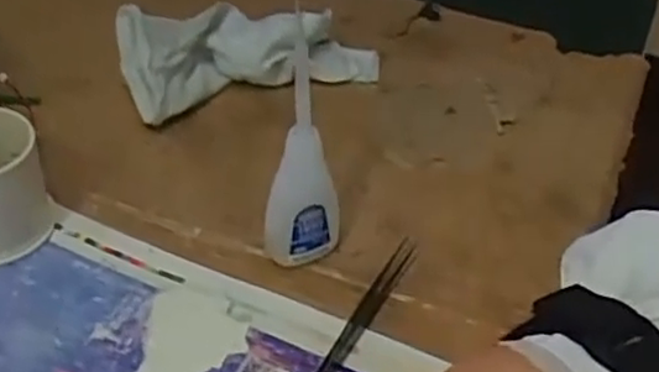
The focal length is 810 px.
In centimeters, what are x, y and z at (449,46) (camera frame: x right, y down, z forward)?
(7.7, -9.1, 52.8)

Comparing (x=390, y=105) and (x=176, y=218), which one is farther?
(x=390, y=105)

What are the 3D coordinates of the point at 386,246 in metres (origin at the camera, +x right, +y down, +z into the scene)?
(0.026, 0.028, 0.382)

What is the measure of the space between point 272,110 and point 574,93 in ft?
0.616

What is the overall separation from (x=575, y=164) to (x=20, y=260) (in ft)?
0.956

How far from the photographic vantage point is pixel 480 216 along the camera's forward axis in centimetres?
40.8

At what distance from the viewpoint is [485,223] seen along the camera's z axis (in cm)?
40.6

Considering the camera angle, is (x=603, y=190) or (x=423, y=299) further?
(x=603, y=190)

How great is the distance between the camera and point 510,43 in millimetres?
542

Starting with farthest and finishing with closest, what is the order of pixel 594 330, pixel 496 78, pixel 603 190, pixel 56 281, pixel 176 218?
1. pixel 496 78
2. pixel 603 190
3. pixel 176 218
4. pixel 56 281
5. pixel 594 330

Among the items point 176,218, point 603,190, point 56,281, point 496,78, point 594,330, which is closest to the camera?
point 594,330

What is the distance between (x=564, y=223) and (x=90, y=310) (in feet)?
0.767

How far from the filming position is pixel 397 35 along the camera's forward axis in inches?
21.70

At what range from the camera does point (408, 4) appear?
57.9 centimetres

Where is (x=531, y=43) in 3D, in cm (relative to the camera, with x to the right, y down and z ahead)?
(13.4, -9.5, 54.8)

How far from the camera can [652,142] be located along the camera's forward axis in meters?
1.055

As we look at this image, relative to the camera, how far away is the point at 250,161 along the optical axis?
0.428 meters

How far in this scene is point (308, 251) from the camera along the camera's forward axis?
367 millimetres

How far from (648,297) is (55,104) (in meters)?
0.323

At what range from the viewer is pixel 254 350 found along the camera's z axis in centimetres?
33.2

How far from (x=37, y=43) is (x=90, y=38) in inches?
1.29

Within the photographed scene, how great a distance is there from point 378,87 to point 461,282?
0.530 ft

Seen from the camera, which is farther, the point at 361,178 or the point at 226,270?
the point at 361,178
